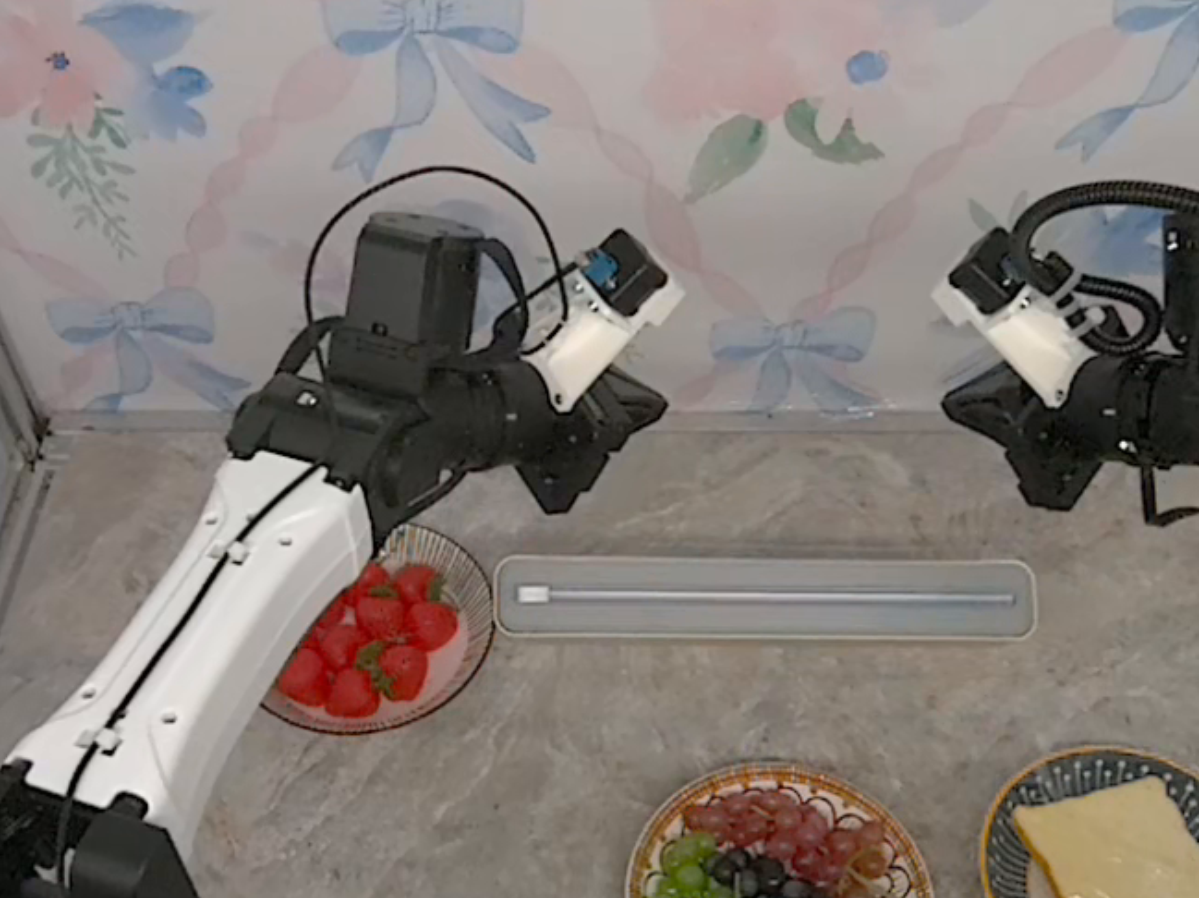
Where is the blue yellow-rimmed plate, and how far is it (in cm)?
(1131, 880), 91.7 cm
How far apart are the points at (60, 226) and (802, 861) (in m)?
0.77
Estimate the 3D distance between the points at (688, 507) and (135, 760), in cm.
73.3
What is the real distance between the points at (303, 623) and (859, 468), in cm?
72.4
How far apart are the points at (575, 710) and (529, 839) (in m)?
0.11
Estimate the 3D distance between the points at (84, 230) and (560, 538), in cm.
45.9
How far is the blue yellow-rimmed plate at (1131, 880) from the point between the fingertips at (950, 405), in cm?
34.7
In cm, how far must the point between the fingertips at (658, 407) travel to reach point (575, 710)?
30.9
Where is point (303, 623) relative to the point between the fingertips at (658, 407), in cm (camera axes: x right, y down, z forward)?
-16.0, 11.9, -23.9
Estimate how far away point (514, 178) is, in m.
1.08
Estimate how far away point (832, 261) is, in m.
1.14
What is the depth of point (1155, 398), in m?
0.69
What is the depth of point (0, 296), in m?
1.16
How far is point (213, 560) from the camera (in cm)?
55.9
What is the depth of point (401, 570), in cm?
108.0
